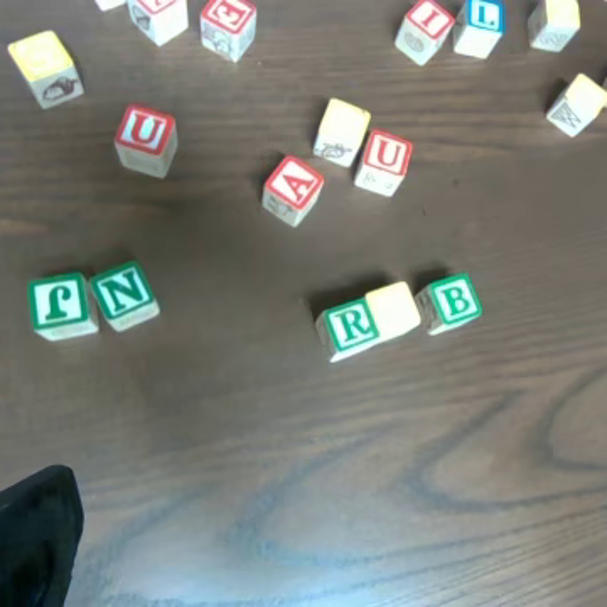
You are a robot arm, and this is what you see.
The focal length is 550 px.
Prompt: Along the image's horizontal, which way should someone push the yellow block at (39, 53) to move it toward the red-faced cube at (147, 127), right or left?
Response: right

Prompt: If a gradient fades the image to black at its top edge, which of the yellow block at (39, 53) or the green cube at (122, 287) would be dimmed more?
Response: the yellow block

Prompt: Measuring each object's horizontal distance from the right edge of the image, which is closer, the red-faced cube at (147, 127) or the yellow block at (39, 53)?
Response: the red-faced cube

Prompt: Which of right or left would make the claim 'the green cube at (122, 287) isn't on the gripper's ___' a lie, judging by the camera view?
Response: left

